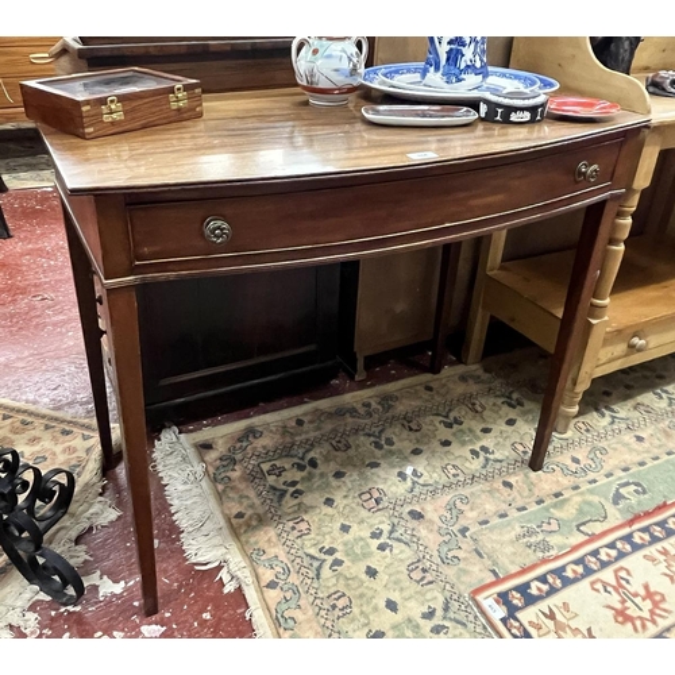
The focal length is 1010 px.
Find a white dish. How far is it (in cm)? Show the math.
Pixel: (419, 115)
Edges: (362, 114), (477, 116)
Apparent size = √((477 − 362)² + (116 − 114)²) = 115 px
Actual size ≈ 21.1 cm
Distance from the camera = focal length × actual size / apparent size = 1010 × 21.1 / 115 = 185.3 cm
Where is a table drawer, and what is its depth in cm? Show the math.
Pixel: (363, 209)
Edges: (132, 242), (610, 177)
Apparent size = √((610 − 132)² + (242 − 177)²) = 482 px
Actual size ≈ 80.3 cm
Distance from the camera = focal length × actual size / apparent size = 1010 × 80.3 / 482 = 168.3 cm
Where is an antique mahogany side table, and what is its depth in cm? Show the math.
Pixel: (311, 218)
Edges: (73, 266), (635, 158)
Apparent size = √((635 − 73)² + (266 − 158)²) = 572 px
Actual size ≈ 96.0 cm
Distance from the camera = focal length × actual size / apparent size = 1010 × 96.0 / 572 = 169.5 cm
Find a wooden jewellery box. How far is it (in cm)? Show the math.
Pixel: (111, 100)
Edges: (23, 103), (200, 97)
Apparent size = √((200 − 23)² + (103 − 97)²) = 177 px
Actual size ≈ 30.6 cm
Distance from the camera = focal length × actual size / apparent size = 1010 × 30.6 / 177 = 174.6 cm
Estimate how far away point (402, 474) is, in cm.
235.8
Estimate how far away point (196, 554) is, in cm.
210.5
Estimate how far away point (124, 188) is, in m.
1.500
